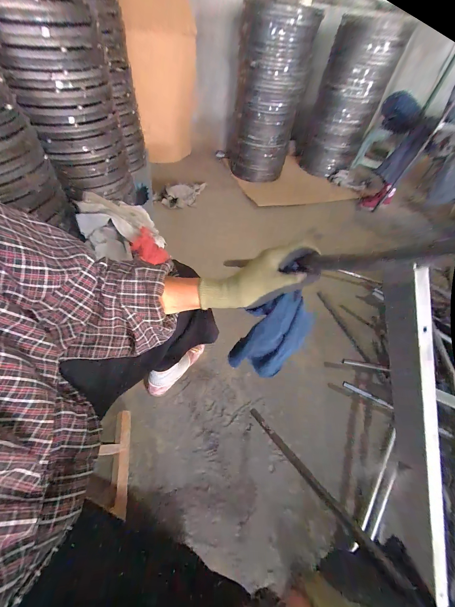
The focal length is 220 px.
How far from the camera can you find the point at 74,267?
260mm

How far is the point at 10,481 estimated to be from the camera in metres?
0.19

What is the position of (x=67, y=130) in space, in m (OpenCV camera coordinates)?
(-0.599, -0.645, 0.841)

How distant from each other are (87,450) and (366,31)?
6.706 ft

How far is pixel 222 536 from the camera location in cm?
56.3

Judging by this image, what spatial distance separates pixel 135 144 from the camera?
1.38m

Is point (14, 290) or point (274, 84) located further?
point (274, 84)

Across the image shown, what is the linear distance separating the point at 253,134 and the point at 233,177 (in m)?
0.35

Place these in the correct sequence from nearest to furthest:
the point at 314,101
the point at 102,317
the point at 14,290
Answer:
the point at 14,290
the point at 102,317
the point at 314,101

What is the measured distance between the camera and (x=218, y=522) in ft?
1.90

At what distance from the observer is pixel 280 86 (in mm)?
1211

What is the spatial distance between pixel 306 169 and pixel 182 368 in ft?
5.43

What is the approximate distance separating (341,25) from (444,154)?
80.9 cm

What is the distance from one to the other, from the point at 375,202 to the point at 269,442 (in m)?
1.49

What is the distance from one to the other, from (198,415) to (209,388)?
89 millimetres

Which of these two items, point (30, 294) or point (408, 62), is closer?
point (30, 294)

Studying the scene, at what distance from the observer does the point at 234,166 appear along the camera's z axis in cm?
174.1

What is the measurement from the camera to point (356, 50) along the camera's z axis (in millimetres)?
1159

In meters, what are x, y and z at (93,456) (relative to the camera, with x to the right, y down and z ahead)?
(-0.185, 0.211, 0.312)

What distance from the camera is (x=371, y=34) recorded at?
1.18m

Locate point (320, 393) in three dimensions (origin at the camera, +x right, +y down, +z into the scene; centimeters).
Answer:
(35.0, 33.8, 84.4)

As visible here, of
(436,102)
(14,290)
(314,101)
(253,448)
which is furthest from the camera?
(436,102)
